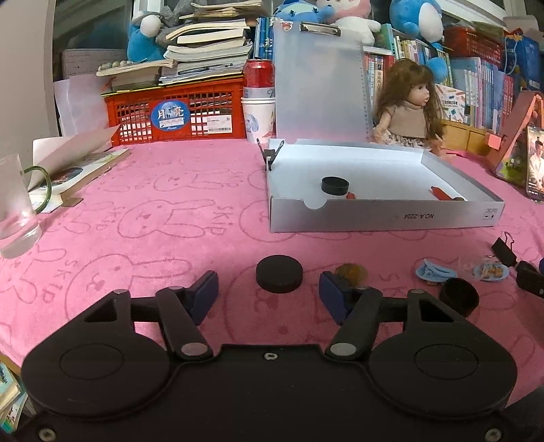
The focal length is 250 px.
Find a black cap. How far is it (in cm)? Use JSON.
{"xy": [278, 272], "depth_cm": 17.4}
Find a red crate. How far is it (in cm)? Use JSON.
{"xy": [220, 97], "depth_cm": 53.5}
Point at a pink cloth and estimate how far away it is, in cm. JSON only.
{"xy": [178, 210], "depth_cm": 26.3}
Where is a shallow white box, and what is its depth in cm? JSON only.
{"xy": [391, 180], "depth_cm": 34.4}
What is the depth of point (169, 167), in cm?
39.0
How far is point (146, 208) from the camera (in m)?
0.269
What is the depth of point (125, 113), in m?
0.553
